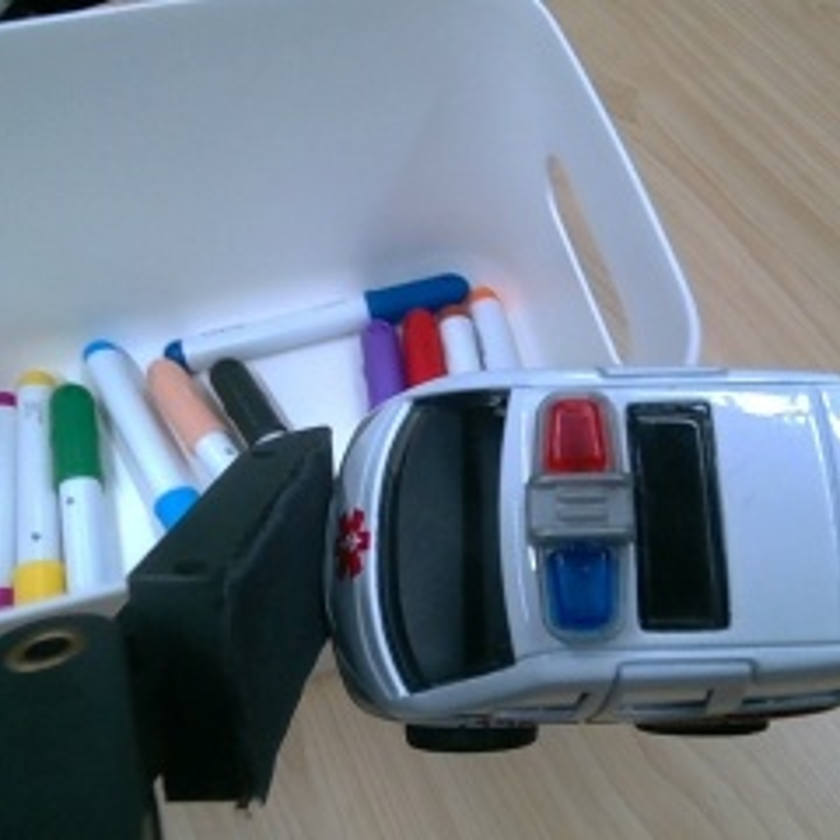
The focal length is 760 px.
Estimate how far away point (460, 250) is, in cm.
34.2
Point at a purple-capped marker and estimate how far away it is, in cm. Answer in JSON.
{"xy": [379, 337], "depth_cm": 32.9}
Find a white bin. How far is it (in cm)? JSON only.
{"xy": [127, 173], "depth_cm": 27.3}
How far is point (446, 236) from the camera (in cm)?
33.7
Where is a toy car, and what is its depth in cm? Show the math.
Position in the image: (607, 526)
Endpoints: (592, 372), (615, 718)
Size in pixels = sqrt((615 - 592)^2 + (718 - 372)^2) = 347 px
True size ≈ 3.7 cm
Depth = focal length * true size / size in pixels = 760 * 3.7 / 347 = 8.1 cm
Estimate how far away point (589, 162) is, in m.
0.22
